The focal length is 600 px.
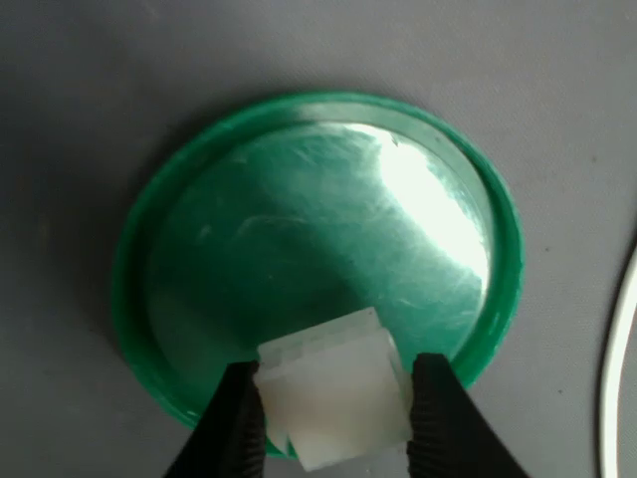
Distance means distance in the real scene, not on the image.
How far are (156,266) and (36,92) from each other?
4.4cm

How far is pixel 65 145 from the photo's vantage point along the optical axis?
0.416ft

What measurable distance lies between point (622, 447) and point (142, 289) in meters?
0.146

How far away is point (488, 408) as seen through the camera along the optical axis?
6.64 inches

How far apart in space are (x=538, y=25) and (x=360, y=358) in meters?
0.080

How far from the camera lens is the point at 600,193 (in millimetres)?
148

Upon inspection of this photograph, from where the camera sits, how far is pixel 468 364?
0.514ft

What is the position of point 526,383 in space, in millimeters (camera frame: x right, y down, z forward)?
(56, 39, 165)

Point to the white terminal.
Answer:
(333,398)

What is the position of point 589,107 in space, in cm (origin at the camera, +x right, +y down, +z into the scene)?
(6.1, -3.0, 13.9)

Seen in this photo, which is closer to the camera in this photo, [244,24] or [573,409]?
[244,24]

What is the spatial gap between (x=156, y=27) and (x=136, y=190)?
0.035 m

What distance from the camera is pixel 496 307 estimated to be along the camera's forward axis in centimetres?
15.4

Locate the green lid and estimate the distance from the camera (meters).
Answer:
[155, 209], 0.133 meters

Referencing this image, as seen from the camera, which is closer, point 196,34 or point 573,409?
point 196,34

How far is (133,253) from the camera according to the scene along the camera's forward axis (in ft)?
0.445

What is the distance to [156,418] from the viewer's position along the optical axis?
0.154 metres

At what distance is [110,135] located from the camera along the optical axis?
0.414 ft
